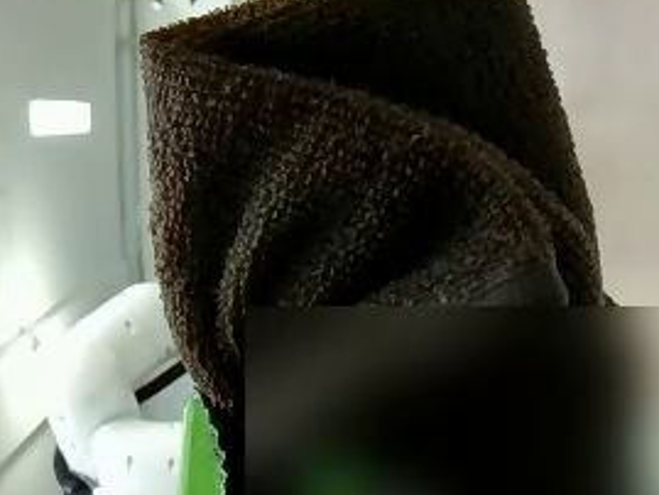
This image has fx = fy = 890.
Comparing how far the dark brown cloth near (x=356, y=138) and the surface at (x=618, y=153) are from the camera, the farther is the surface at (x=618, y=153).
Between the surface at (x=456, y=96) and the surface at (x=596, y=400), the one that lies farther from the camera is the surface at (x=456, y=96).
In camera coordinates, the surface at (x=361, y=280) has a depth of 5 in.
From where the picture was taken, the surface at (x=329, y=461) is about 4 in away.
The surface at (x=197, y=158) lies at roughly 5 in from the camera.
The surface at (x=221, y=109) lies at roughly 5 in from the camera.
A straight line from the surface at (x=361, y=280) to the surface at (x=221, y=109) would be 1 in long.
